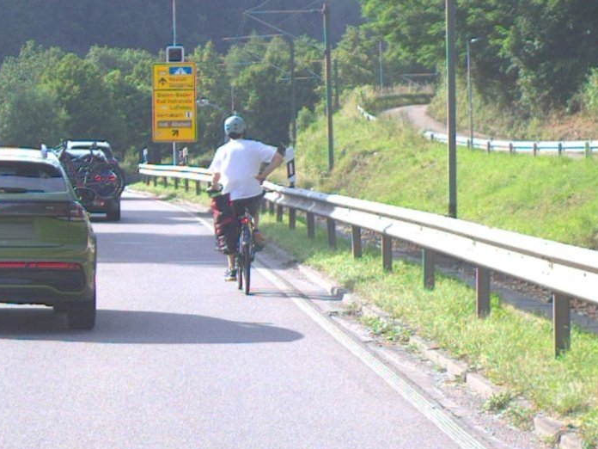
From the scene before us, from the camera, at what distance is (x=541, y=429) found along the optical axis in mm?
15806

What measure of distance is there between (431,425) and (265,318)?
31.5 feet

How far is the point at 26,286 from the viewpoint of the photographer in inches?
891

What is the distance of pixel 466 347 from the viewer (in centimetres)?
2080

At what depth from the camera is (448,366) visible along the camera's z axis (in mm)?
20381

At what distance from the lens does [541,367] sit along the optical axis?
1776cm

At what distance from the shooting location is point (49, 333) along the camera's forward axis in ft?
77.6

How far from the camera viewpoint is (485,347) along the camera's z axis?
20.0 m

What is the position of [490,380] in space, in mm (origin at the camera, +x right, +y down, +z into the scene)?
(1216, 986, 18815)

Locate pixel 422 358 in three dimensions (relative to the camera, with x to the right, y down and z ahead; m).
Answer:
(0.88, 0.95, 21.11)

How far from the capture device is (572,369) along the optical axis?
1762 cm

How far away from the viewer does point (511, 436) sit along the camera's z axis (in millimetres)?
15452

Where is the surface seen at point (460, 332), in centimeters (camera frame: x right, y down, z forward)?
(119, 79, 2183)
